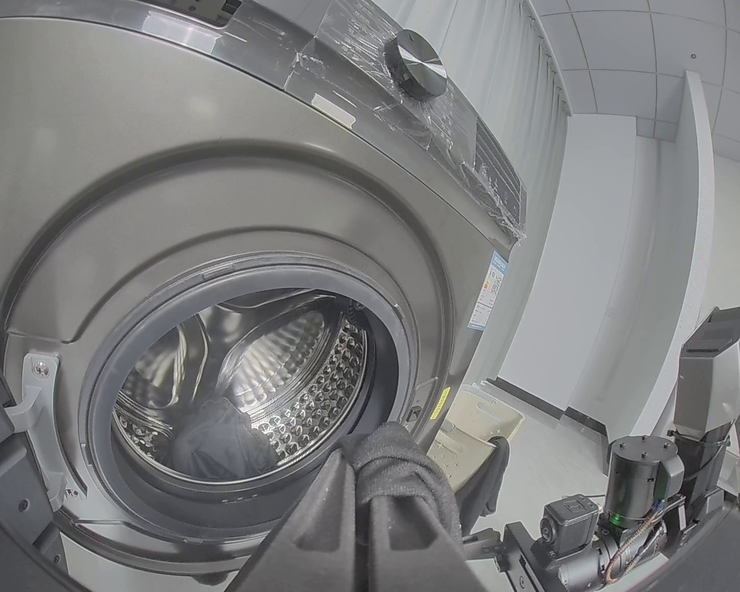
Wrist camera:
<question>From where the camera stands, is the spot at pixel 495,232 or the spot at pixel 388,135 closer? Tell me briefly.</question>
<answer>That's the spot at pixel 388,135.</answer>
<question>In this image, which is closer: the spot at pixel 217,115 or the spot at pixel 192,379? Tell me briefly.</question>
<answer>The spot at pixel 217,115 is closer to the camera.</answer>
<question>What's the camera-distance offset of the spot at pixel 514,357 beyond the spot at pixel 474,479? Tell me briefly.</question>
<answer>The spot at pixel 514,357 is farther by 1.666 m.</answer>
